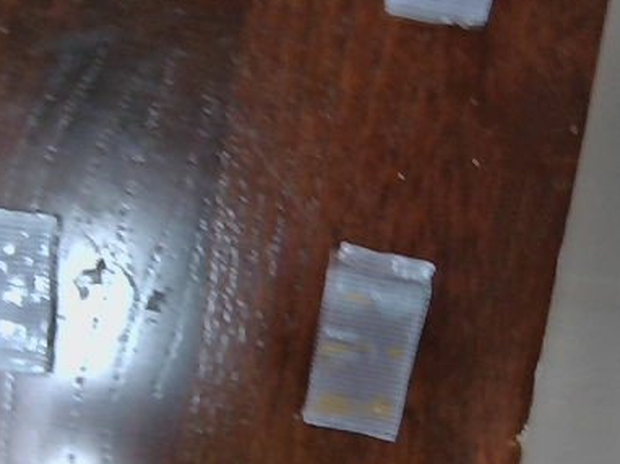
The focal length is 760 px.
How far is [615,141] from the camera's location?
1.411 feet

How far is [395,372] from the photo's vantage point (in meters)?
0.239

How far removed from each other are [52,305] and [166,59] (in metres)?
0.083

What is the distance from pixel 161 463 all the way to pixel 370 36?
15.0cm

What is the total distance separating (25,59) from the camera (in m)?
0.235

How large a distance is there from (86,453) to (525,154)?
0.168 meters

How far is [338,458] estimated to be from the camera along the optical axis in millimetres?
243

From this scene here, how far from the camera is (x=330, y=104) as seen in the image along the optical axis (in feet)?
0.772

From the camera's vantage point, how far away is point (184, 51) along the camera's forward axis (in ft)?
0.770

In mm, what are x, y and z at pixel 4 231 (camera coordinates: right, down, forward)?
(-93, 0, 236)

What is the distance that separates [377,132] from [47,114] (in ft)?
0.329

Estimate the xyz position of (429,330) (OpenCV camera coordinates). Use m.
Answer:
(0.038, 0.031, 0.240)

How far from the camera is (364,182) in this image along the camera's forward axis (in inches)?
9.32

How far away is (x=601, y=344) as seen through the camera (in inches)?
17.37

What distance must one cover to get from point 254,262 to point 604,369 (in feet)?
0.952

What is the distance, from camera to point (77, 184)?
237mm

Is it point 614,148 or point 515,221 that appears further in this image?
point 614,148

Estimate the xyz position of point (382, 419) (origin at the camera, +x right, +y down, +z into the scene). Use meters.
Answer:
(0.023, 0.060, 0.240)

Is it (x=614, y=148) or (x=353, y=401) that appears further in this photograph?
(x=614, y=148)

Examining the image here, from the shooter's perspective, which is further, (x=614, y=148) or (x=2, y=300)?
(x=614, y=148)

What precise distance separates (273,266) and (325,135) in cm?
4.4
